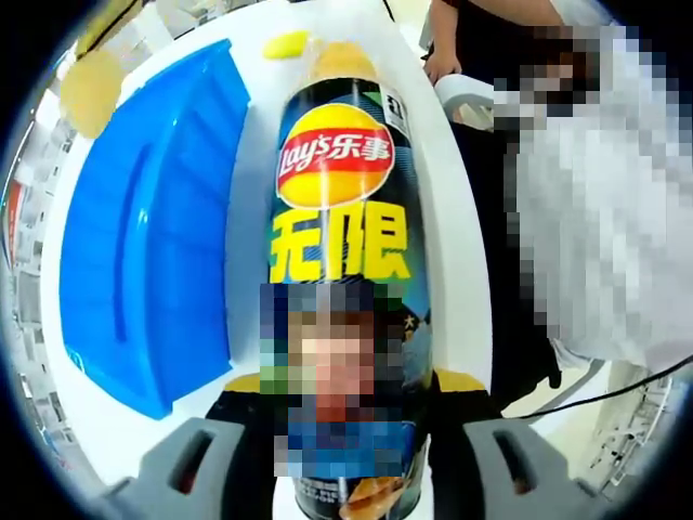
The range from the camera to pixel (170, 362) is 6.7 cm.
From the viewpoint, pixel (257, 332) is farther than pixel (304, 267) by approximately 6.2 cm.
Between the glossy cylindrical chip container located at (341, 260) and pixel (170, 362), the distance is 8.6 cm.
The estimated depth of the glossy cylindrical chip container located at (341, 260) from the camera is 6.3 cm.
Measured from the camera, pixel (427, 307) is 7.4 cm away.
The distance between the lens and pixel (306, 113) is 7.4 cm.
Between pixel (280, 166) and pixel (314, 218), the distance is 3.0 cm.
